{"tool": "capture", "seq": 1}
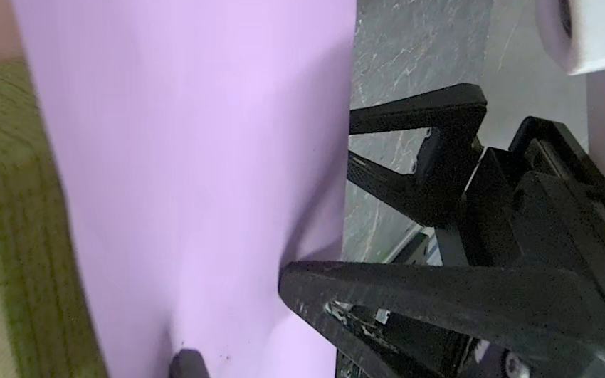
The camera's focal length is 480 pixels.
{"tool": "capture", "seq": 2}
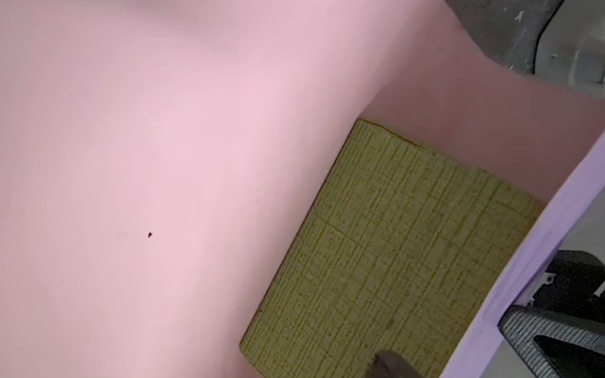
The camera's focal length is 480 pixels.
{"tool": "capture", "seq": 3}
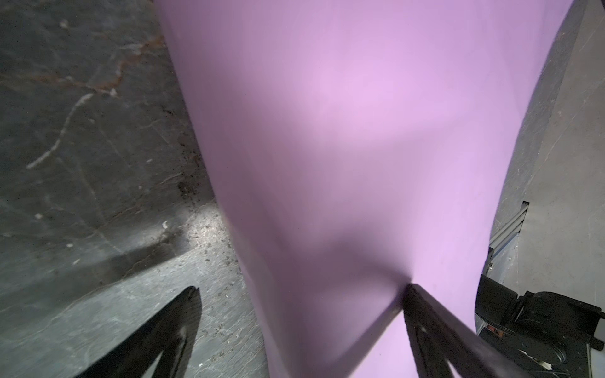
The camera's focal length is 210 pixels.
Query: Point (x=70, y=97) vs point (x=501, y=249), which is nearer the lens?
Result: point (x=70, y=97)
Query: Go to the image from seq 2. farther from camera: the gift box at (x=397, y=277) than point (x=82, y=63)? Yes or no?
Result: yes
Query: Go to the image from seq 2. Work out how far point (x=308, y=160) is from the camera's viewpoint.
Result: around 21.9 centimeters
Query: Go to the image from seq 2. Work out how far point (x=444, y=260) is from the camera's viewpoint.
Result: around 21.3 centimeters
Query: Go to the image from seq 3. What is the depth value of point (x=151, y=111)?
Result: around 8.9 centimeters
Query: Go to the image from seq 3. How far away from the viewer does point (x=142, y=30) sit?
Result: around 8.1 centimeters
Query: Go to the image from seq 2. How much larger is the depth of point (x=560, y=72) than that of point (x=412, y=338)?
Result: around 19.6 centimeters
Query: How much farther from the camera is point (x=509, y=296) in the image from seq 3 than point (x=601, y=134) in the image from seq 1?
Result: 14.7 centimeters
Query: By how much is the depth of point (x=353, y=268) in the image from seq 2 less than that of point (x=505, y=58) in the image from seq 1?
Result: 45.5 centimeters
